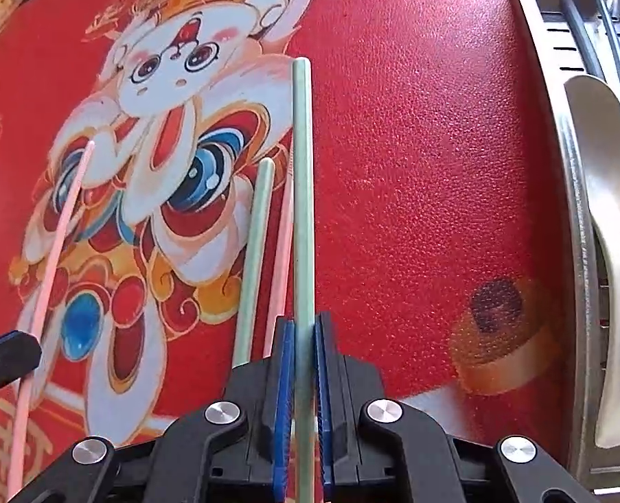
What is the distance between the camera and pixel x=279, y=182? 8.0 in
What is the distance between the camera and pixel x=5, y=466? 7.5 in
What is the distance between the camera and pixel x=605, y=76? 6.5 in
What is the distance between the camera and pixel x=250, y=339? 6.9 in
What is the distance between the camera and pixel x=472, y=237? 6.4 in
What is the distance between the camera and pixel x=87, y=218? 9.5 in
